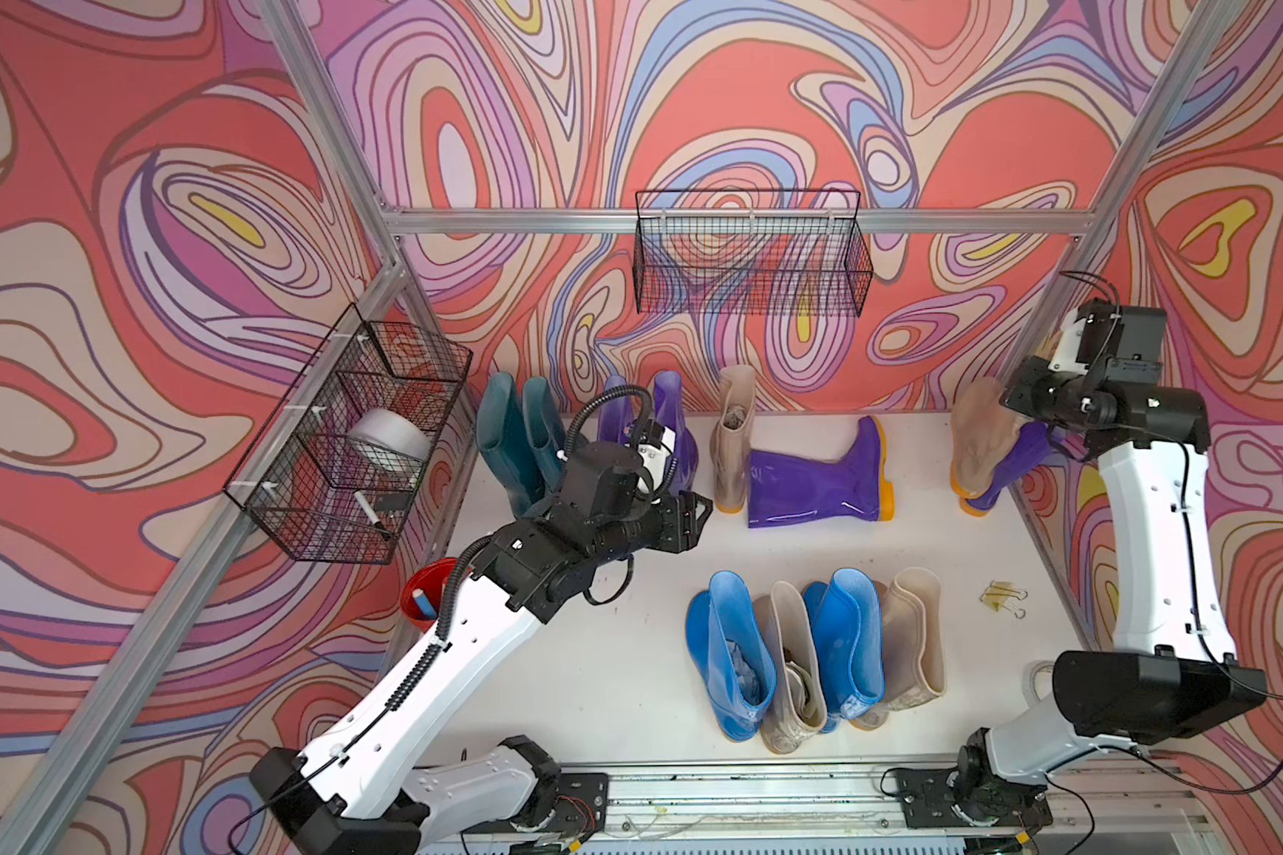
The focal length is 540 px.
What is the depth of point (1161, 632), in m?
0.420
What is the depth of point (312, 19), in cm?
71.1
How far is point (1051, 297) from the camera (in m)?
1.018
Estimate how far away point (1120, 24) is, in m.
0.734
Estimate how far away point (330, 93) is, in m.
0.763
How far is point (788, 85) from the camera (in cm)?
79.3
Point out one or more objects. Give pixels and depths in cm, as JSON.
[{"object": "yellow paper clips", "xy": [999, 595], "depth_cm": 93.1}, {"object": "grey tape roll in basket", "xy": [391, 429], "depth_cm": 74.9}]
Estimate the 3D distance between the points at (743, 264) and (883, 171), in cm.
27.0
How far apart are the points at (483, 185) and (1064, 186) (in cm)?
95.7
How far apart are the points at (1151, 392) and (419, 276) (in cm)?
109.0
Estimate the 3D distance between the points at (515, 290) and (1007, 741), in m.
1.046
